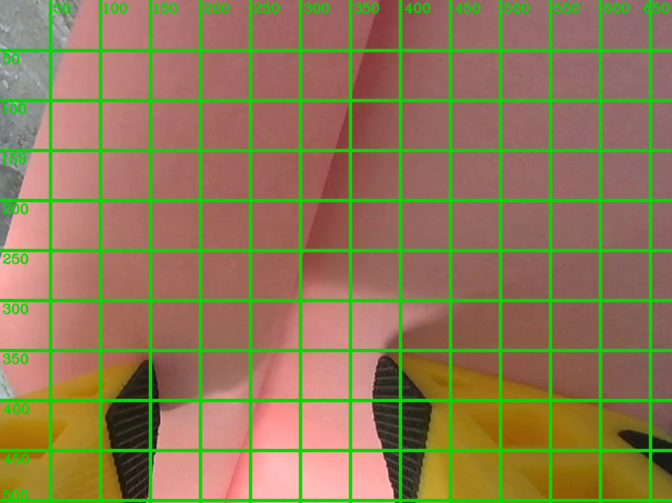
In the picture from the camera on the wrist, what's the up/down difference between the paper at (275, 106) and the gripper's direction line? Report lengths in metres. 0.047 up
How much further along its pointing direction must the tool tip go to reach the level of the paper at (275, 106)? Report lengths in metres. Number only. 0.014
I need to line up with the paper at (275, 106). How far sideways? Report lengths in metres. 0.001 to the right
